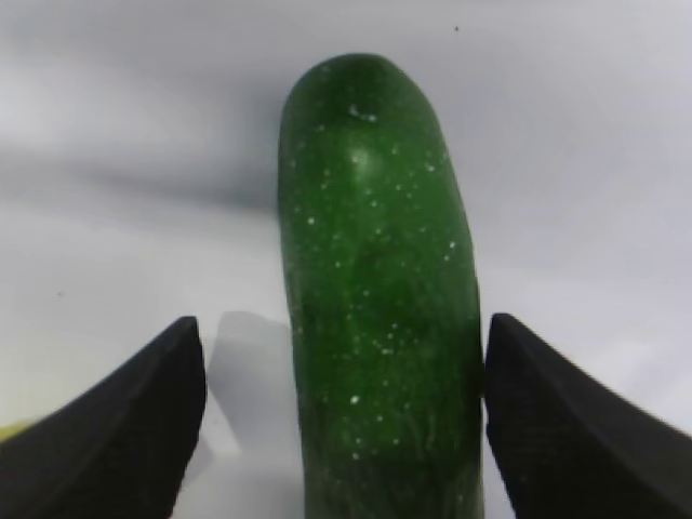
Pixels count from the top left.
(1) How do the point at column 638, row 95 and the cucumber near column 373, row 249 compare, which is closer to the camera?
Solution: The cucumber near column 373, row 249, by the look of it.
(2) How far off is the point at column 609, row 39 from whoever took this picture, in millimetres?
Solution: It's about 166 millimetres away.
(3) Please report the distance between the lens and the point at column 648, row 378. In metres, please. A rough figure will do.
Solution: About 0.17 metres.
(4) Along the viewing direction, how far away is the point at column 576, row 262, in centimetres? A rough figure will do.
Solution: 16 centimetres or so.
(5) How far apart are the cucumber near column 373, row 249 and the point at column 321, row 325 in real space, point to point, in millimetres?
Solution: Close to 18 millimetres.
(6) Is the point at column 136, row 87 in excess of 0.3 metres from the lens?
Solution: No
